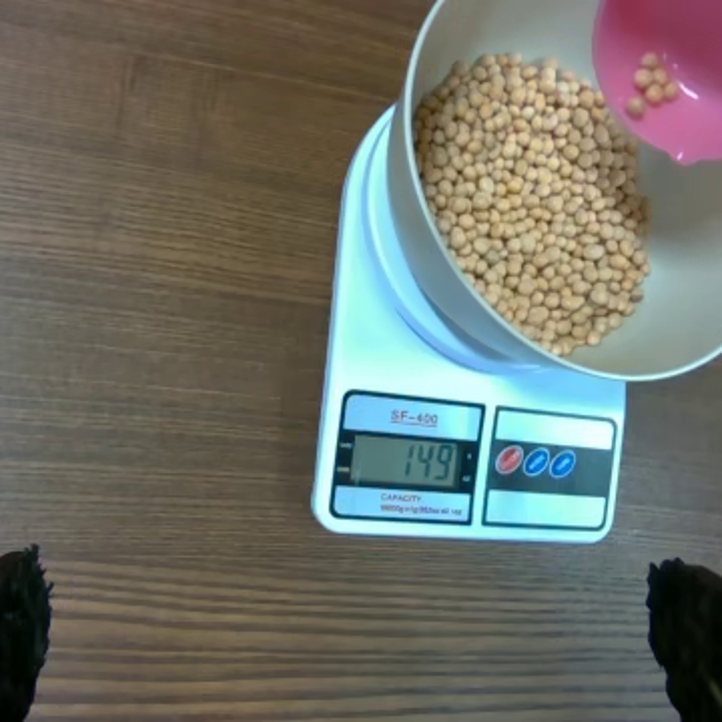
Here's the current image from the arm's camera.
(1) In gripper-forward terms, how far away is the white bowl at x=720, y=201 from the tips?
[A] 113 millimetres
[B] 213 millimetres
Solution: [B] 213 millimetres
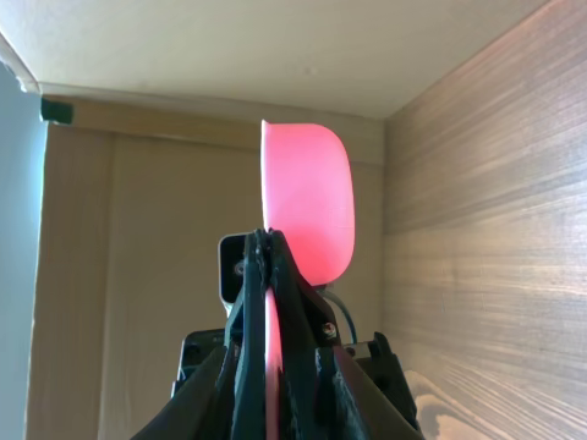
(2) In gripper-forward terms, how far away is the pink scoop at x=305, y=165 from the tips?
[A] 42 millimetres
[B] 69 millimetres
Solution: [B] 69 millimetres
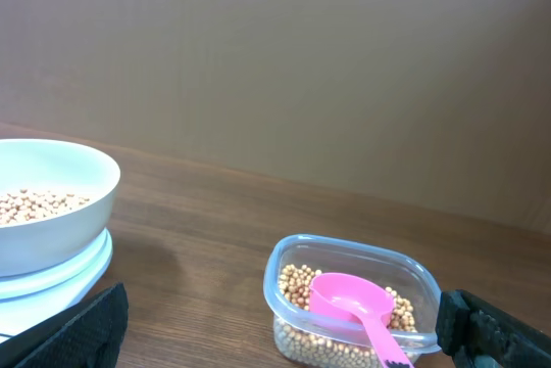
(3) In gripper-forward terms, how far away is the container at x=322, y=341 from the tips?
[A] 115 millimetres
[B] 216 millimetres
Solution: [A] 115 millimetres
